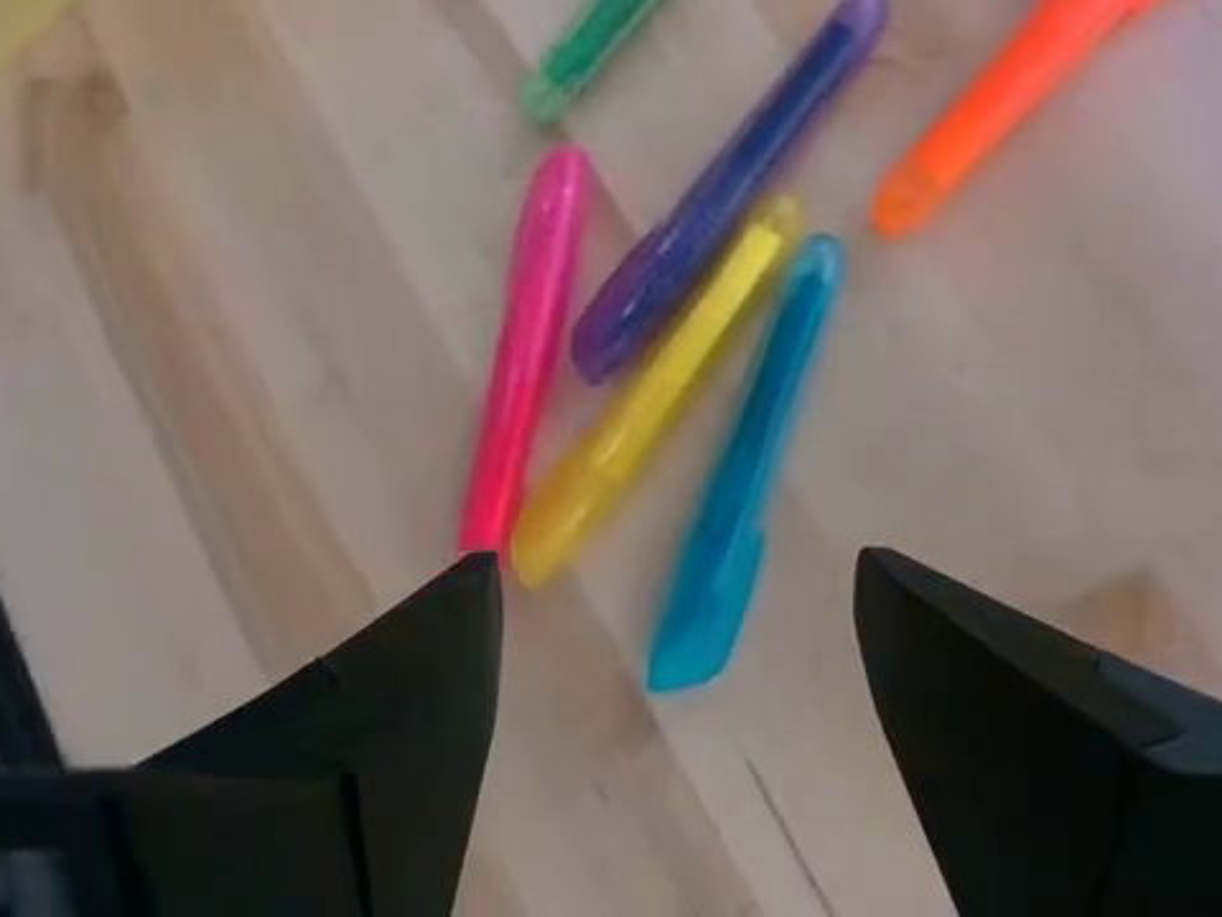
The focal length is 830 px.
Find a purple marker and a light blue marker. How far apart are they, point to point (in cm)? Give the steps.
Purple marker: pixel (658, 276), depth ≈ 16.1 cm
Light blue marker: pixel (714, 584), depth ≈ 15.1 cm
Difference across the image ≈ 5.9 cm
Depth difference = 16.1 − 15.1 = 1.0 cm
Total distance = √(difference across the image² + depth difference²) = √(5.9² + 1.0²) = 6.0 cm
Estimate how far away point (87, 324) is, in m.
0.21
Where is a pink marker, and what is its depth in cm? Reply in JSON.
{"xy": [556, 202], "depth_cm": 17.0}
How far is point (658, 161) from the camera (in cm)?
16.7
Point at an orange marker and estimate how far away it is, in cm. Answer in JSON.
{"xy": [907, 207], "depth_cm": 15.1}
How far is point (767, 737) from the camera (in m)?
0.15
